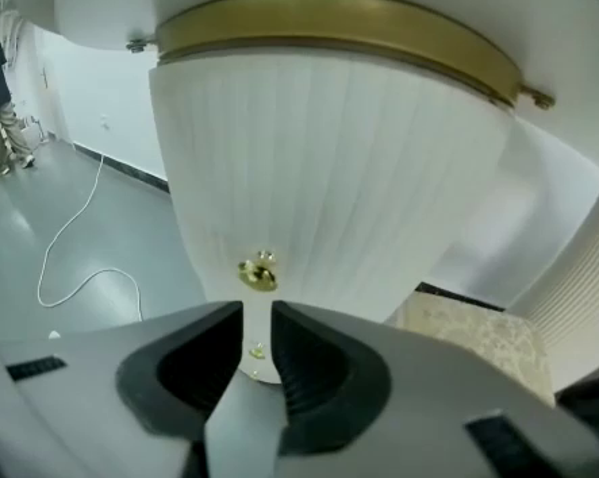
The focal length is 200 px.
Work out how far the surface at (x=164, y=268) is from the camera's viewpoint. -> 28.8 inches
Work out how far the surface at (x=142, y=268) is from the camera's viewpoint. -> 27.4 inches
Work out how far the surface at (x=79, y=73) is from the camera's viewpoint. -> 23.7 inches
Work out how far the surface at (x=187, y=262) is from the camera's viewpoint. -> 30.7 inches
Work out how far the surface at (x=87, y=97) is from the camera's viewpoint. -> 29.3 inches
Work out how far the surface at (x=87, y=111) is from the camera's viewpoint. -> 32.5 inches
